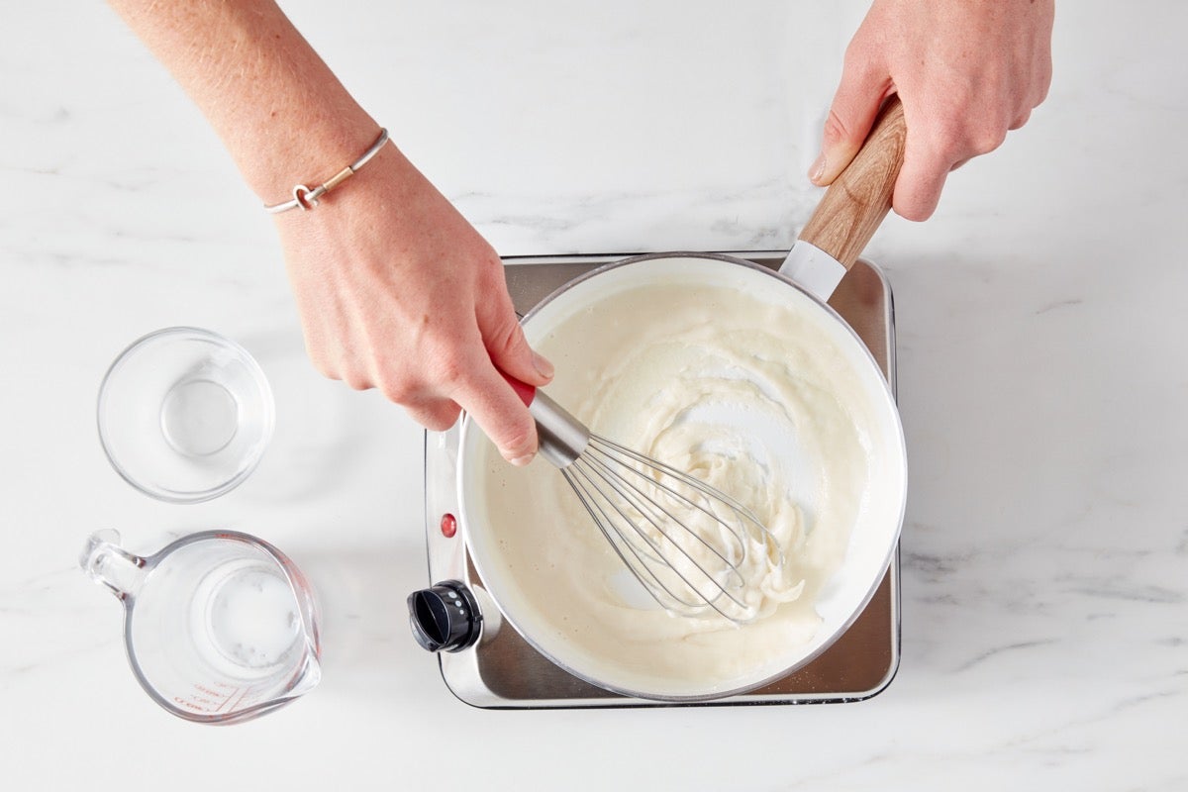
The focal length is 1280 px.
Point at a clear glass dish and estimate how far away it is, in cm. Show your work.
Location: (185, 415)
Edge pixels: (100, 434), (271, 396)
Span in the image = sqrt((271 - 100)**2 + (434 - 396)**2) = 175 px
Physical span ~ 8.7 cm
Distance = focal length * physical span / span in the image = 1280 * 8.7 / 175 = 63.6 cm
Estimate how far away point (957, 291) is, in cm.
61.2
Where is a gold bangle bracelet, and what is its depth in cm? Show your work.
Location: (333, 182)
Edge pixels: (273, 214), (386, 142)
Span in the image = sqrt((386 - 273)**2 + (214 - 142)**2) = 134 px
Physical span ~ 4.8 cm
Distance = focal length * physical span / span in the image = 1280 * 4.8 / 134 = 45.9 cm
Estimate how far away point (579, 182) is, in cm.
62.3
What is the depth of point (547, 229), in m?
0.624
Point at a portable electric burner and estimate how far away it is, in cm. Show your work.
Location: (548, 685)
Edge pixels: (414, 629), (895, 382)
Span in the image = sqrt((895 - 414)**2 + (629 - 382)**2) = 541 px
Physical span ~ 24.6 cm
Distance = focal length * physical span / span in the image = 1280 * 24.6 / 541 = 58.2 cm
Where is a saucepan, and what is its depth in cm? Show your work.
Location: (833, 496)
Edge pixels: (571, 672), (899, 107)
Span in the image = sqrt((899 - 571)**2 + (672 - 107)**2) = 653 px
Physical span ~ 29.3 cm
Distance = focal length * physical span / span in the image = 1280 * 29.3 / 653 = 57.4 cm
